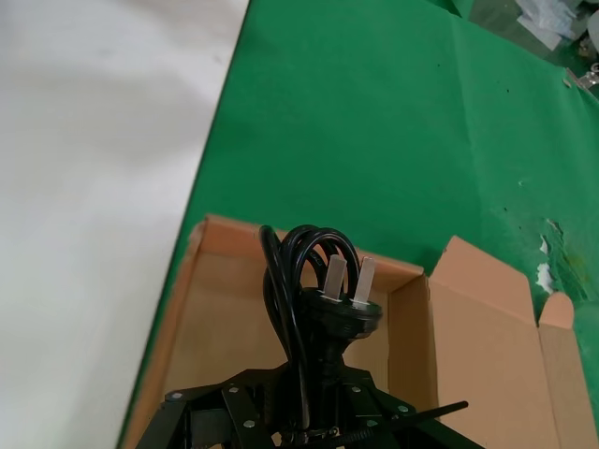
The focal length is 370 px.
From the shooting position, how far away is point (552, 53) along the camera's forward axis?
2.20 metres

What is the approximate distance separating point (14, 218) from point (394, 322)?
0.970 ft

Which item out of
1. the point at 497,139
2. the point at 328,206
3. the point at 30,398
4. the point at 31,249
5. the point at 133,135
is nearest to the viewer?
the point at 30,398

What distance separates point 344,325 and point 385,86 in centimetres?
38.3

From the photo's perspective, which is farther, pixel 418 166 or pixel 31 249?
pixel 418 166

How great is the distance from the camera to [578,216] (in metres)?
0.47

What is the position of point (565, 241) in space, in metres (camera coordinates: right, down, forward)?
(0.323, 0.018, 0.444)

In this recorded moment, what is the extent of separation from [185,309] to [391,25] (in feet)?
1.51

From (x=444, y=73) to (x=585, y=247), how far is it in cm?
28.8

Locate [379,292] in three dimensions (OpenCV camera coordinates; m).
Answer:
(0.069, 0.058, 0.327)

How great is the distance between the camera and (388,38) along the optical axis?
1.592 feet

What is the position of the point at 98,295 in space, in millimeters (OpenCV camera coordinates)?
(-138, 47, 248)

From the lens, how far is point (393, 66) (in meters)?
0.47

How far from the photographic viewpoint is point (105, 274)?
25.5 centimetres

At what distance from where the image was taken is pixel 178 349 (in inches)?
10.02

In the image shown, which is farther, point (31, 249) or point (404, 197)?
point (404, 197)

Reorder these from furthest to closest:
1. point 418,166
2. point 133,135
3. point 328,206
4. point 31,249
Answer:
point 418,166
point 328,206
point 133,135
point 31,249

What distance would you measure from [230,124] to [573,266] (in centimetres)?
42.2

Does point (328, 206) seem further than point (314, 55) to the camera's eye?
No

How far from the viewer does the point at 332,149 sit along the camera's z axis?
14.84 inches

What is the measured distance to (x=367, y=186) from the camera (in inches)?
14.68

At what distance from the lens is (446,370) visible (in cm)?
26.4

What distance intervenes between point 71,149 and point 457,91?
0.46m
